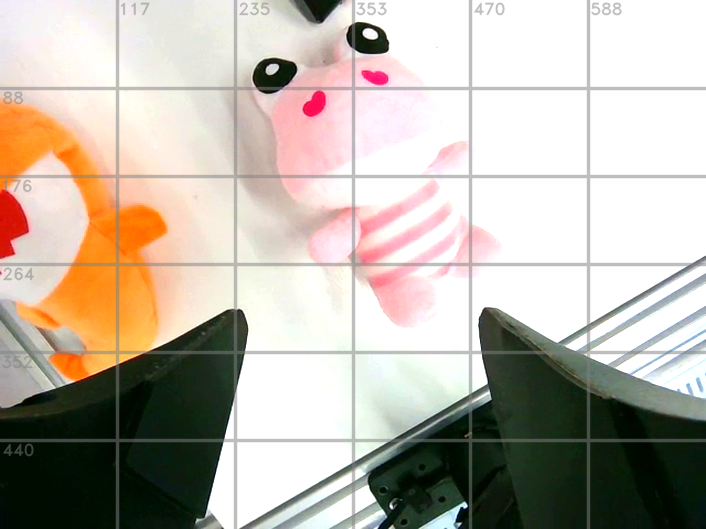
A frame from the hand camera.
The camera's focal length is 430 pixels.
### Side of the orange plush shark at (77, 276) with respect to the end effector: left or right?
left

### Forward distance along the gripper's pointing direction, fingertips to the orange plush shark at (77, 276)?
about 0.073 metres

